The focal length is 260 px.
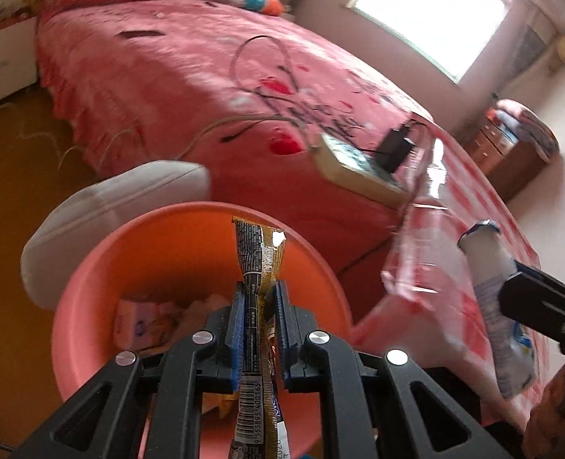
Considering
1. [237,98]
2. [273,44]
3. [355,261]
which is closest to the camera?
[355,261]

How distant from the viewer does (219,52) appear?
20.40 inches

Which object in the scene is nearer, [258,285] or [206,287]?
[258,285]

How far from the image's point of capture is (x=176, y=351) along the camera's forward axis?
0.067m

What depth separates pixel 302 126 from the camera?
1.336 ft

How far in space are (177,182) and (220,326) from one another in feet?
0.702

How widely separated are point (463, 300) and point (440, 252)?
0.052 m

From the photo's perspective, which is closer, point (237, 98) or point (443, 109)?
point (237, 98)

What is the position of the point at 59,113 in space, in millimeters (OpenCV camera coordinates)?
(-687, -364, 499)

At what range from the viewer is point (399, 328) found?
0.162 meters

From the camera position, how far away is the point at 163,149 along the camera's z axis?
371mm

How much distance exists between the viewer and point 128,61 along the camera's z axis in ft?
1.243

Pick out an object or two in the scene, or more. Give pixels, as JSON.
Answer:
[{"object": "bright window", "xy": [430, 13]}, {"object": "wooden dresser", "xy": [501, 149]}]

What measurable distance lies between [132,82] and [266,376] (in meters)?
0.531

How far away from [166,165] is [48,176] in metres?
0.600

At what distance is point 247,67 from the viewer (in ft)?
1.678

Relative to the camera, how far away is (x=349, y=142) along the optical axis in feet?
1.513

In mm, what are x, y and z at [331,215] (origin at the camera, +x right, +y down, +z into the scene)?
(66, -19, 333)
